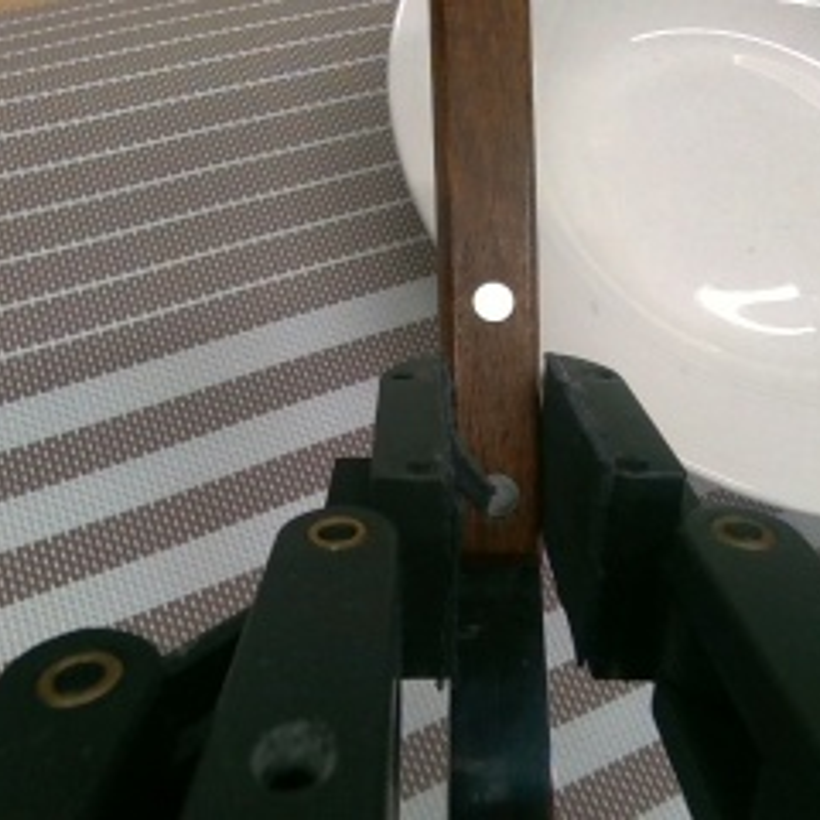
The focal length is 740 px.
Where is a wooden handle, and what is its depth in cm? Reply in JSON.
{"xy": [503, 169], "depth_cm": 10.4}
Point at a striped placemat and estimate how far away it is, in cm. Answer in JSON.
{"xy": [155, 240], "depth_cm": 19.3}
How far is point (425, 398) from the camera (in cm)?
9.2
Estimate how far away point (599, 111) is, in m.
0.215
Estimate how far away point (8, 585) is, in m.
0.158
